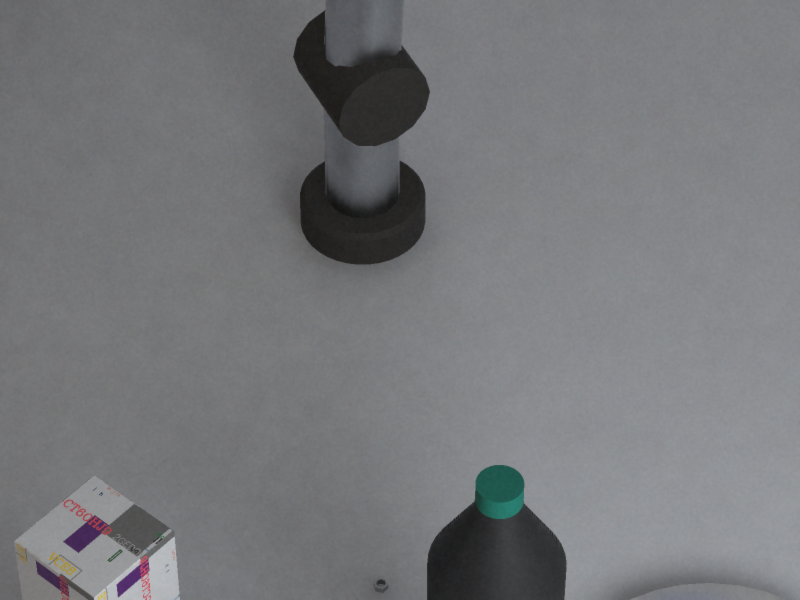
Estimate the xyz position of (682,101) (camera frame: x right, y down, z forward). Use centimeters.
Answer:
(23.5, -16.5, 258.3)

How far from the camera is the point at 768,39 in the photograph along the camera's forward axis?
8.646 ft

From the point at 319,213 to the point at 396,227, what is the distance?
2.46 inches

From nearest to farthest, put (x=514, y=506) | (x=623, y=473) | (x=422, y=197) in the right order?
(x=514, y=506) → (x=623, y=473) → (x=422, y=197)

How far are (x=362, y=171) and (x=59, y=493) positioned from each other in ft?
1.139

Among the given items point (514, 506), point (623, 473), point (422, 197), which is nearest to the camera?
point (514, 506)

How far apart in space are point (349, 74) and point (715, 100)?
0.399 meters

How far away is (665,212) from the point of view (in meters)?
2.494

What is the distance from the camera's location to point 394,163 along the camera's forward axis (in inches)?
95.17

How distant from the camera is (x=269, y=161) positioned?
253.4 cm

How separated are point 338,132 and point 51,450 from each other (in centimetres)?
32.7

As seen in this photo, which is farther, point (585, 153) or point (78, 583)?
point (585, 153)

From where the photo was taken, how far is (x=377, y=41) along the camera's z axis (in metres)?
2.308

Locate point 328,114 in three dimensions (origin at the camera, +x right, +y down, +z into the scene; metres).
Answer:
(-0.054, -0.141, 2.360)

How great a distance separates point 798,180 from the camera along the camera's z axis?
2.519 m

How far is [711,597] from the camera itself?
7.248ft

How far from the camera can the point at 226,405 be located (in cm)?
235.3

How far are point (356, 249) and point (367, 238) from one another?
0.014 m

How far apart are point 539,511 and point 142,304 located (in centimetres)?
36.9

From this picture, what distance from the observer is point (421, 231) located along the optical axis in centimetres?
246.8

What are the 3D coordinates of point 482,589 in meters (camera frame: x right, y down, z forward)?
(0.051, 0.179, 1.920)

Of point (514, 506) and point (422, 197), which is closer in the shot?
point (514, 506)
